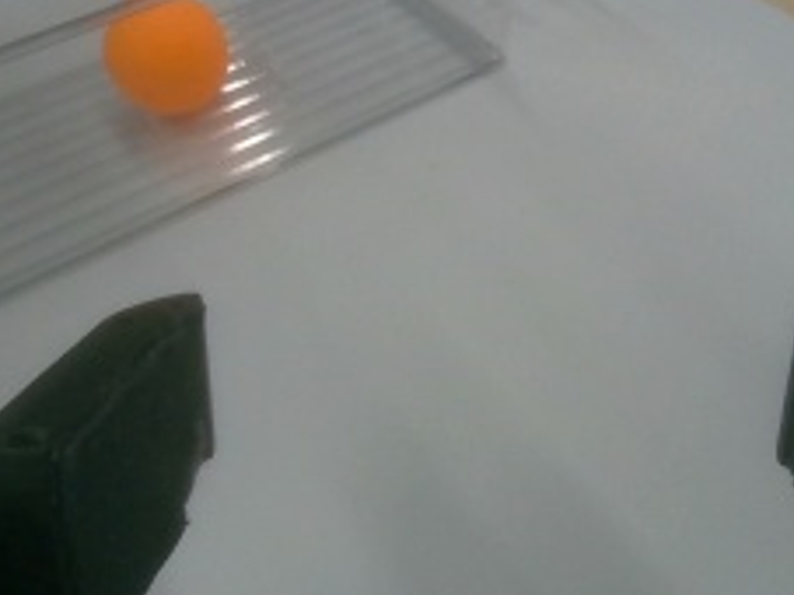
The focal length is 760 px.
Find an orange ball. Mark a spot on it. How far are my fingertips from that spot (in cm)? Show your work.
Where the fingertips would meet: at (485, 327), depth ≈ 11.2 cm
Orange ball: at (166, 54), depth ≈ 24.2 cm
Ahead = object depth − fingertip depth = 24.2 − 11.2 = 13.0 cm
Right of the fingertips ≈ -9.1 cm
Down from the fingertips ≈ -7.9 cm
Distance = √(ahead² + right² + down²) = √(13.0² + (-9.1)² + (-7.9)²) = 17.7 cm
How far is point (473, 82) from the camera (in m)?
0.28
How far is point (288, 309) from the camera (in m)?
0.22
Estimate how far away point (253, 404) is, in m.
0.20
